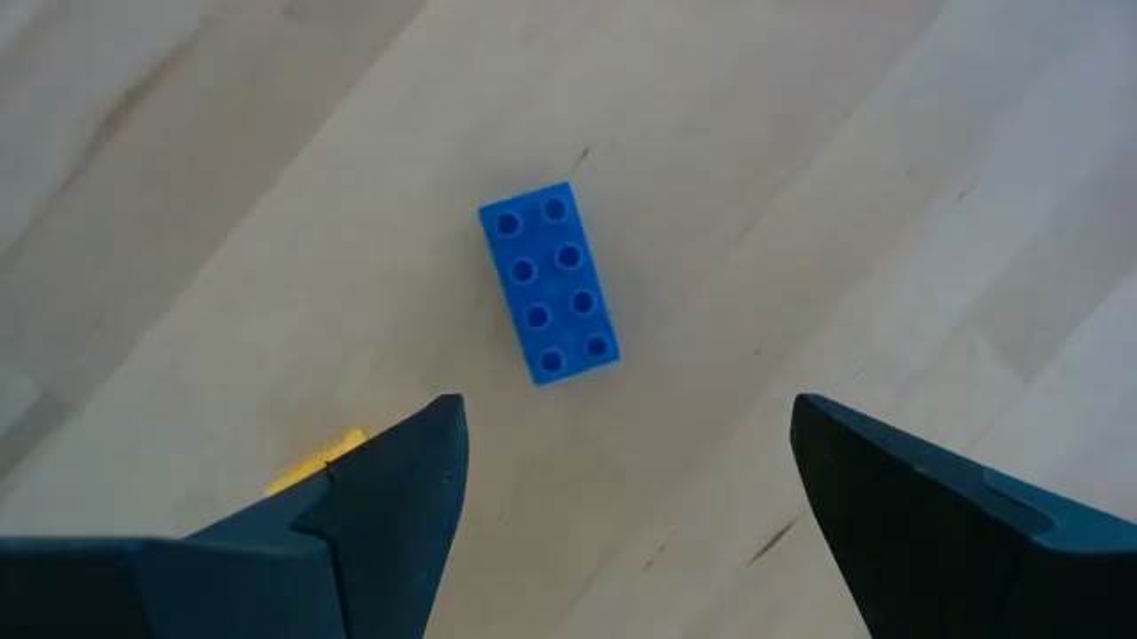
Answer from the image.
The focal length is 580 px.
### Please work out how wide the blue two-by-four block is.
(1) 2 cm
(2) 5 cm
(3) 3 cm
(3)

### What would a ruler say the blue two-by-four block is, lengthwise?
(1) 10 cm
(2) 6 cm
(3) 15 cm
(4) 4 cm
(2)

